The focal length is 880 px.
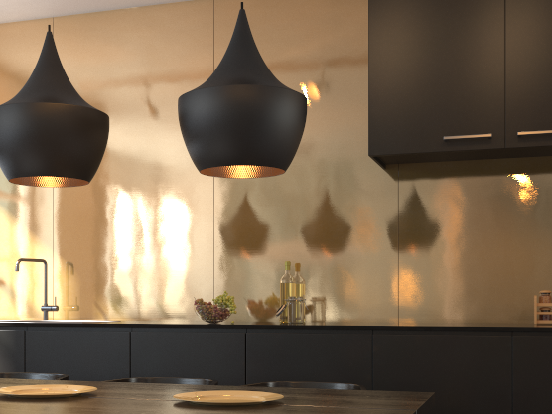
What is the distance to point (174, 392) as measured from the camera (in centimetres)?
302

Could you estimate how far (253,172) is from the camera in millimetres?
2968

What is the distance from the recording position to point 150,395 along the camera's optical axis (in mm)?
2922

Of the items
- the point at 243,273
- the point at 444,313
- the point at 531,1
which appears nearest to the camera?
the point at 531,1

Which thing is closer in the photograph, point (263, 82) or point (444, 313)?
point (263, 82)

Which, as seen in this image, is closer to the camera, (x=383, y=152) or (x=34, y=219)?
(x=383, y=152)

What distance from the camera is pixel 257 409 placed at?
2.55m

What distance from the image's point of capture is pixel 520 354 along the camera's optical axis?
3.95m

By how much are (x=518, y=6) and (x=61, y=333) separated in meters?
2.80

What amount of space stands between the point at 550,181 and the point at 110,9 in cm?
277

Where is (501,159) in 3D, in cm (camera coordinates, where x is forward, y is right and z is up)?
(476, 119, 24)

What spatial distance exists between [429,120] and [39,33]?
2.63 m

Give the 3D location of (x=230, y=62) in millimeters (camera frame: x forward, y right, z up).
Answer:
(2783, -142, 446)

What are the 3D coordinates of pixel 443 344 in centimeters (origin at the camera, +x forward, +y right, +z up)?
(405, 77, -63)

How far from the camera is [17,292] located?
18.0ft

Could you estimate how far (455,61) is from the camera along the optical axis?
4406 mm

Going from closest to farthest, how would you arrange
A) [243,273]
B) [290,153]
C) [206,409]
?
[206,409] → [290,153] → [243,273]

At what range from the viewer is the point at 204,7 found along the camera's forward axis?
17.5 feet

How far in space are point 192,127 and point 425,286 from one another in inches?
95.7

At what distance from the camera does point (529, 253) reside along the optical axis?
4.67 metres

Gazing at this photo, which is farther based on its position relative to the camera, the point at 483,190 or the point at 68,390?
the point at 483,190

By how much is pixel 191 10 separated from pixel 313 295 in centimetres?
185

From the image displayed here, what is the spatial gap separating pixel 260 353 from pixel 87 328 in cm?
97
